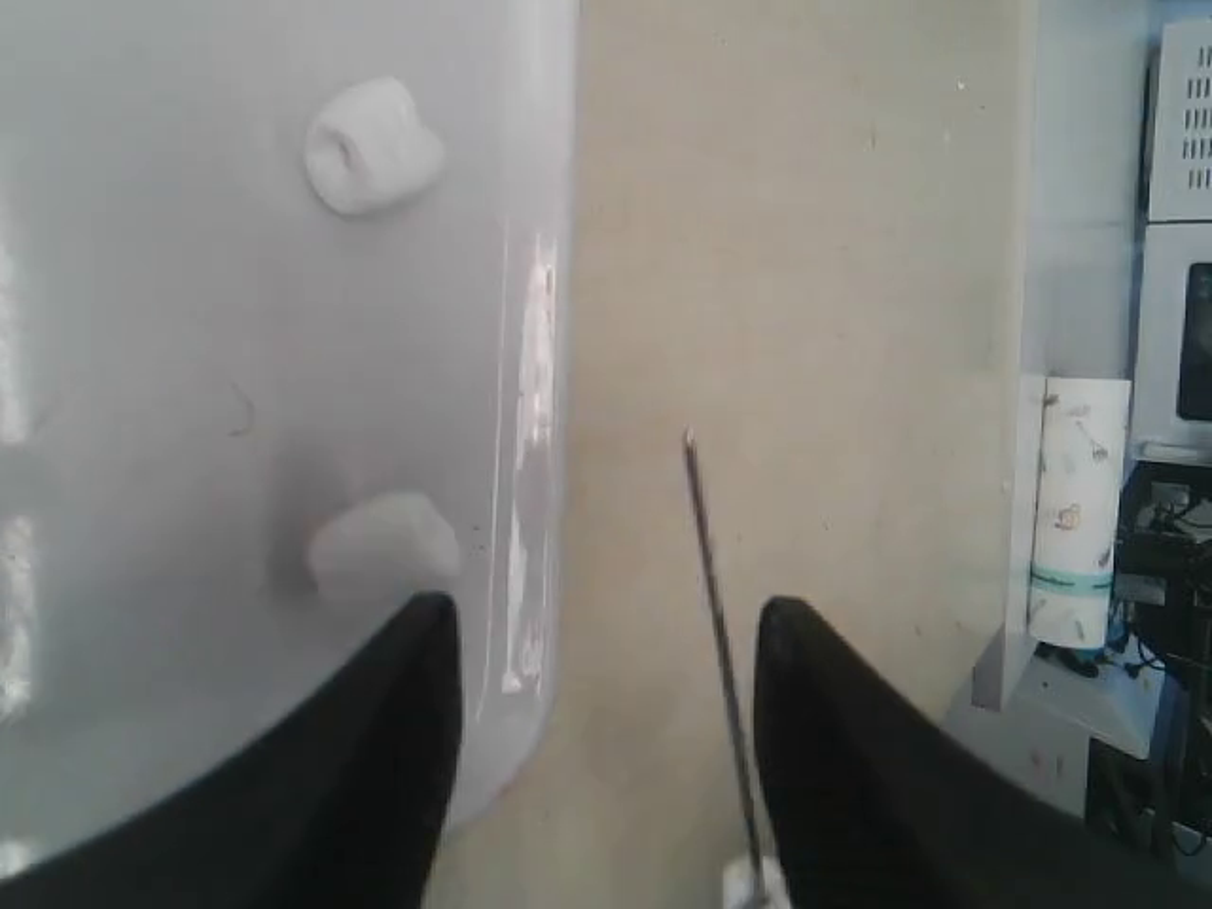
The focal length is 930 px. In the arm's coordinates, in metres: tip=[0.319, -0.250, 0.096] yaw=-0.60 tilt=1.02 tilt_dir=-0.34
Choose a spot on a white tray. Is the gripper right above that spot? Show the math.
White tray: at (230, 341)
Where the gripper would land: (164, 545)
Error right in the image: about 0.016 m
Error up in the image: about 0.037 m
Image right, in the arm's axes = (cos(yaw), sin(yaw)) = (cos(-0.60), sin(-0.60)) = (0.825, -0.565)
Image up, in the arm's axes = (-sin(yaw), cos(yaw)) = (0.565, 0.825)
Move = error right * image right + error up * image up = 0.016 * (0.825, -0.565) + 0.037 * (0.565, 0.825) = (0.034, 0.021) m
New position = tip + move = (0.319, -0.250) + (0.034, 0.021) = (0.353, -0.229) m
Length of the move = sqrt(0.034^2 + 0.021^2) = 0.040 m
Lined up (within 0.02 m)? 0.040 >= 0.02, so no
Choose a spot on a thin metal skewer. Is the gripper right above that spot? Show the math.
Thin metal skewer: at (718, 627)
Where the gripper would land: (164, 545)
Error right in the image: about 0.219 m
Error up in the image: about -0.084 m
Image right, in the arm's axes = (cos(yaw), sin(yaw)) = (cos(-0.60), sin(-0.60)) = (0.825, -0.565)
Image up, in the arm's axes = (-sin(yaw), cos(yaw)) = (0.565, 0.825)
Move = error right * image right + error up * image up = 0.219 * (0.825, -0.565) + (-0.084) * (0.565, 0.825) = (0.133, -0.193) m
New position = tip + move = (0.319, -0.250) + (0.133, -0.193) = (0.452, -0.443) m
Length of the move = sqrt(0.133^2 + (-0.193)^2) = 0.234 m
Lined up (within 0.02 m)? 0.234 >= 0.02, so no
